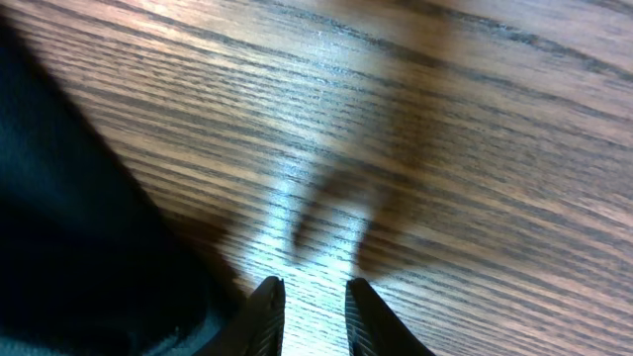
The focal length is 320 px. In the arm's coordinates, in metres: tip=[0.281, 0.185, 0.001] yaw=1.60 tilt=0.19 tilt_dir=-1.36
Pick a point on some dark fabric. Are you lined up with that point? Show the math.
Dark fabric: pixel (111, 292)
Going straight down, the gripper lands at: (319, 270)
Offset right in the image: about -0.070 m
Offset up in the image: about -0.011 m
Image right, in the arm's axes = (cos(yaw), sin(yaw)) = (cos(1.60), sin(1.60)) = (-0.029, 1.000)
Image up, in the arm's axes = (-sin(yaw), cos(yaw)) = (-1.000, -0.029)
Move = offset right * image right + offset up * image up = -0.070 * (-0.029, 1.000) + (-0.011) * (-1.000, -0.029) = (0.013, -0.070) m
New position = tip + move = (0.281, 0.185) + (0.013, -0.070) = (0.294, 0.115) m
Length of the move = sqrt(0.013^2 + (-0.070)^2) = 0.071 m
Lined up (within 0.02 m)? 0.071 >= 0.02, so no
